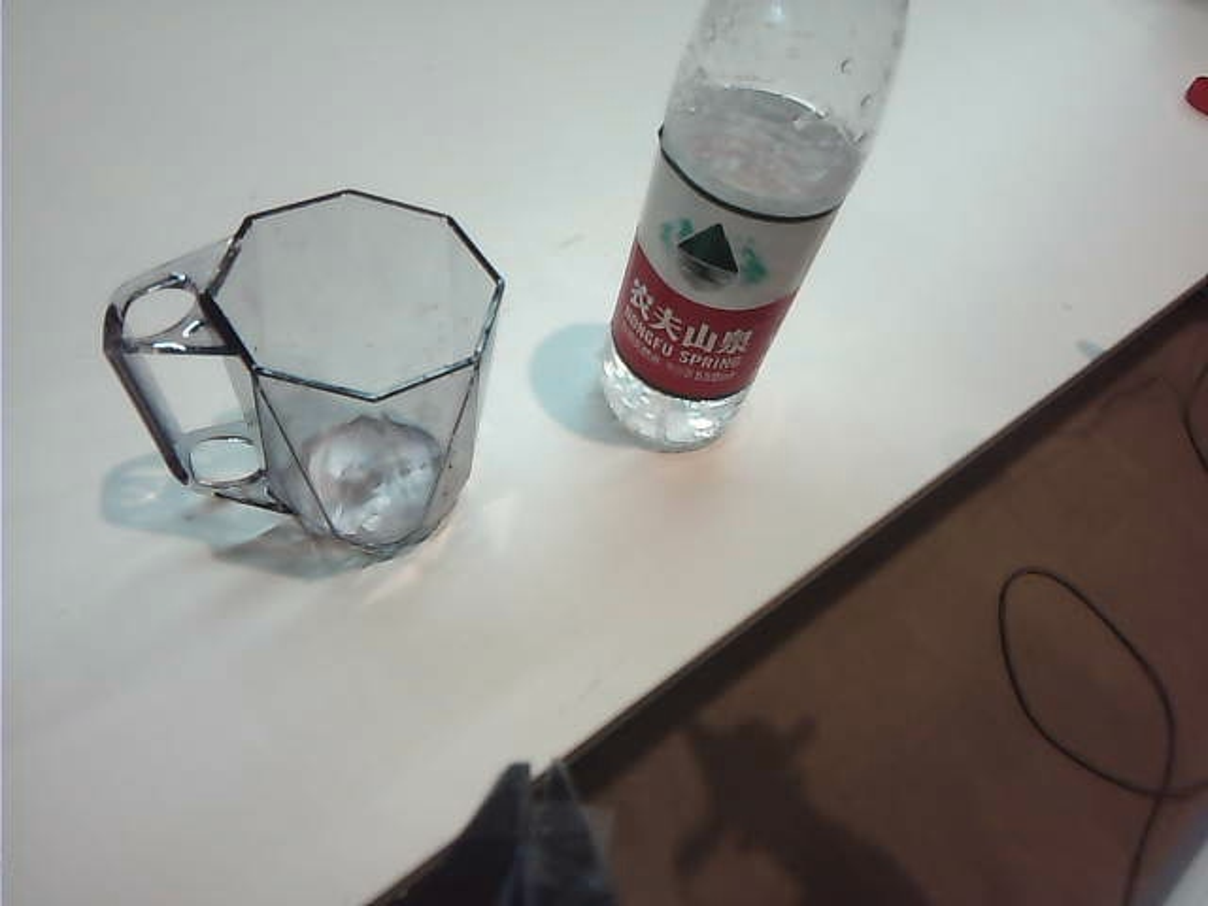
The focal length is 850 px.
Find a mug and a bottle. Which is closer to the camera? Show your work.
Mug: pixel (348, 369), depth ~ 30.0 cm
Bottle: pixel (716, 285), depth ~ 27.2 cm
Comparison: 27.2 < 30.0
Closer: bottle
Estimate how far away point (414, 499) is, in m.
0.289
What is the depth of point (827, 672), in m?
1.086
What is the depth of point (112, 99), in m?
0.414
